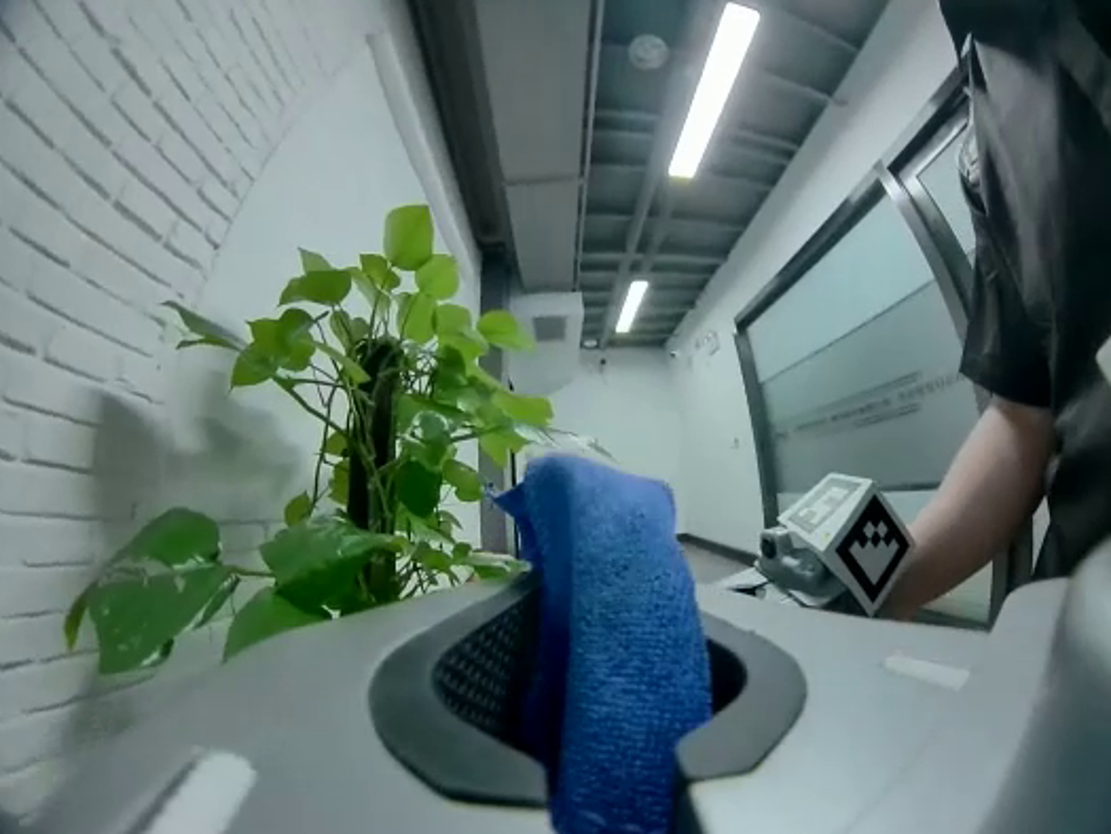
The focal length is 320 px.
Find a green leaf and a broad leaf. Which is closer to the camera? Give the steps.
Green leaf: pixel (411, 221), depth ≈ 46.5 cm
Broad leaf: pixel (500, 327), depth ≈ 70.9 cm
Depths: 46.5 < 70.9
Closer: green leaf
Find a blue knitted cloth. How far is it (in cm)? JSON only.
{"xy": [623, 661], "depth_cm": 6.1}
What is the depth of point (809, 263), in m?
2.102
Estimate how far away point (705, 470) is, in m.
4.017
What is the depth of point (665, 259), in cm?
322.7
